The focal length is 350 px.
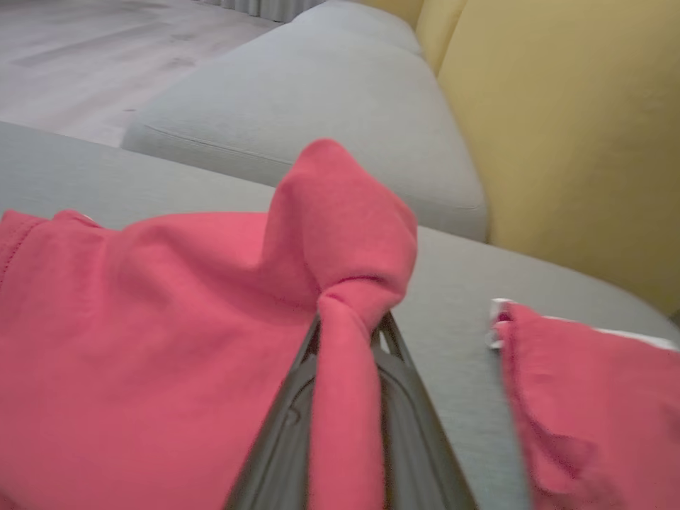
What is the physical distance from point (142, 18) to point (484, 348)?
9.349 feet

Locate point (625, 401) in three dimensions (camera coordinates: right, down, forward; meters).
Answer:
(0.152, 0.078, 0.173)

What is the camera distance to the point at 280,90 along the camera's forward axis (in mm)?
591

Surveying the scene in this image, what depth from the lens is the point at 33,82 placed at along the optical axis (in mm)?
1253

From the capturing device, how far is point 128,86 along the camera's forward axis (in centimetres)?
139.7

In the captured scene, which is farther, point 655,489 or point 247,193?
point 247,193

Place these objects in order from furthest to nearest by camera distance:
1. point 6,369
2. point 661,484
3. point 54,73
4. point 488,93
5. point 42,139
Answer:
1. point 54,73
2. point 488,93
3. point 42,139
4. point 661,484
5. point 6,369

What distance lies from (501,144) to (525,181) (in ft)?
0.448

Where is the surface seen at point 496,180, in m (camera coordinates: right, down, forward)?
(0.262, -0.124, 0.587)

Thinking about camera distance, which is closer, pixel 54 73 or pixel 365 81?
pixel 365 81

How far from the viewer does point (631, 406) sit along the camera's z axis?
0.171 metres

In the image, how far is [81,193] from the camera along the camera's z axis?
0.877 feet

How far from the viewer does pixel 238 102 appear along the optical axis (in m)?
0.533

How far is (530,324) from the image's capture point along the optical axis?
0.213 m

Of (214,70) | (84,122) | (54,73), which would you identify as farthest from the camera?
(54,73)

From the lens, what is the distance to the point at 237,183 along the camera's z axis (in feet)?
1.155

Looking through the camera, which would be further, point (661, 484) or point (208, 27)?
point (208, 27)

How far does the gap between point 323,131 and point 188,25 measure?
2423mm

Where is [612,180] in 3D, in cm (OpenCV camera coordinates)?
(31.9, -8.7, 40.2)

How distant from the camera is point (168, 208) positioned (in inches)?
10.84

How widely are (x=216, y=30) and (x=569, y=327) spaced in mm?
2829

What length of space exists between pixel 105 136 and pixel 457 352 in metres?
1.226

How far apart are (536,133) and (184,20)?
2.711 meters
